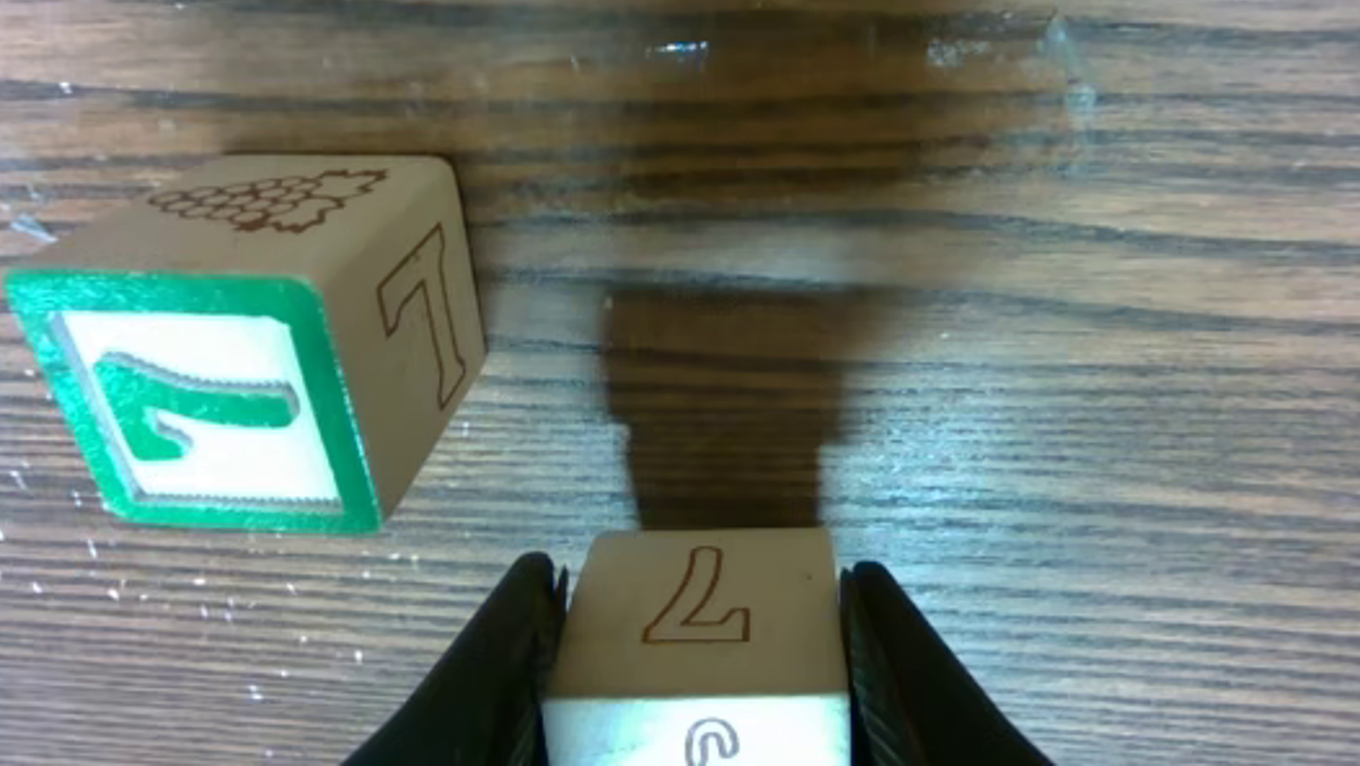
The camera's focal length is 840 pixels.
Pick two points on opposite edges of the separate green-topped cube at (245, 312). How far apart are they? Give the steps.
True span ≈ 4.1 cm
Opposite edges: (245, 156), (245, 526)
Span in pixels = 526 - 156 = 370 px
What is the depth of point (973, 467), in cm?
11.0
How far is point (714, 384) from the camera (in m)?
0.107
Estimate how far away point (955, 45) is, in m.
0.086
